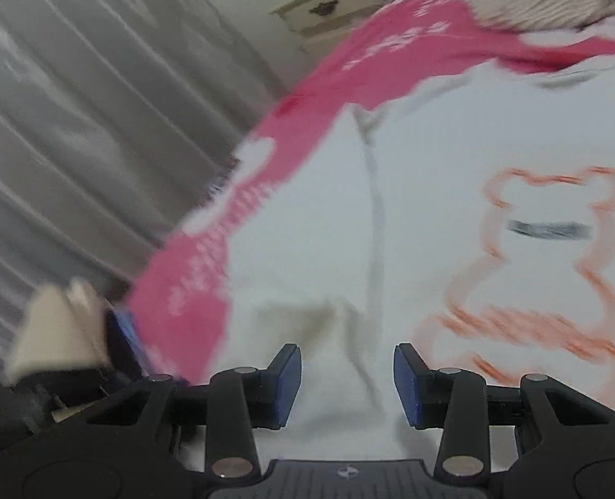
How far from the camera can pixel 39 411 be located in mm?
190

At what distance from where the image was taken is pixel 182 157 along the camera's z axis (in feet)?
4.459

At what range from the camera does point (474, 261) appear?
257 mm

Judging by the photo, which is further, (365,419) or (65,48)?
(65,48)

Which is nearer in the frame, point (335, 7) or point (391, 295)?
point (391, 295)

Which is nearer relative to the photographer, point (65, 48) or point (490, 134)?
point (490, 134)

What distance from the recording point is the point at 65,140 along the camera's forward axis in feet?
3.621

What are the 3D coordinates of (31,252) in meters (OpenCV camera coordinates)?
(-0.940, 0.004, 1.116)

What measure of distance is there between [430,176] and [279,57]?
1.393 m

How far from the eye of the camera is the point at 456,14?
523mm

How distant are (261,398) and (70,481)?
51 millimetres

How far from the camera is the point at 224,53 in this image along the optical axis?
1.322 m

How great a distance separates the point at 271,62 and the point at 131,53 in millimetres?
588

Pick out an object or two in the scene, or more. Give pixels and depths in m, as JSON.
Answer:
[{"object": "cream sleeve", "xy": [56, 331], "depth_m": 0.343}, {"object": "sweatshirt", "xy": [458, 135], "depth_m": 0.342}, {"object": "grey curtain", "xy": [33, 108], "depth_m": 1.010}]

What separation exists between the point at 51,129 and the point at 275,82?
87.4 cm

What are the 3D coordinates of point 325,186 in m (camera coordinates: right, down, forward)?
(0.018, -0.067, 0.424)

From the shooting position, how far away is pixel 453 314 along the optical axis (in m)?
0.245

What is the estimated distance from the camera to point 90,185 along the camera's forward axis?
1194 mm
